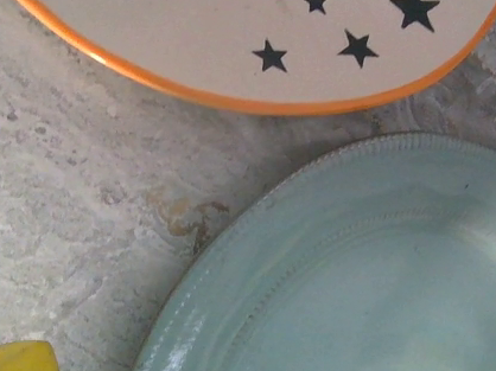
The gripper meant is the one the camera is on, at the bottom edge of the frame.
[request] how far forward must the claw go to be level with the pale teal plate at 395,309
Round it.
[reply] I'd say 8 centimetres.
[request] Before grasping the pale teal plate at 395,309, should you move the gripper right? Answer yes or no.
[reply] Yes.
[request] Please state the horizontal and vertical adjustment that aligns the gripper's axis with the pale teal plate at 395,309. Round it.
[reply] It's 4 centimetres right and 5 centimetres down in the gripper's frame.
